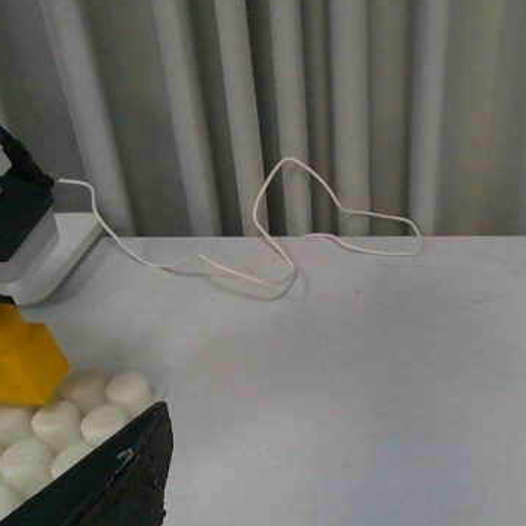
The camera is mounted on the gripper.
- Distance of the yellow block at x=24, y=360 from the gripper fingertips?
- about 28.6 centimetres
